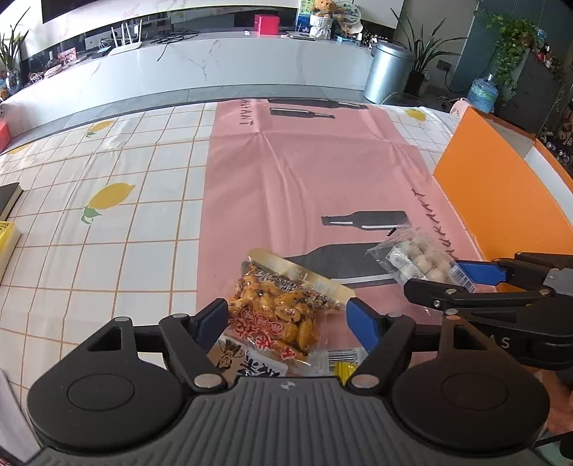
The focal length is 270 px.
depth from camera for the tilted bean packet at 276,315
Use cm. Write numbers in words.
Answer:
sixteen centimetres
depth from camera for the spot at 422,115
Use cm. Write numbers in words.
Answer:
forty-six centimetres
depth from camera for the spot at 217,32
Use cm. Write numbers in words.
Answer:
one hundred twenty-three centimetres
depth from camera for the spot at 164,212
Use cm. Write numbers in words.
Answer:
twenty-three centimetres
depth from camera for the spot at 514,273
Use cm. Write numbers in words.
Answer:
fifteen centimetres
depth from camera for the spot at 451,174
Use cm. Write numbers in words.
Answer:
twenty-nine centimetres
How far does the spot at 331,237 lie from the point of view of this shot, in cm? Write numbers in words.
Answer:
twenty-four centimetres
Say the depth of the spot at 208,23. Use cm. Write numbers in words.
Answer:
one hundred twenty-one centimetres
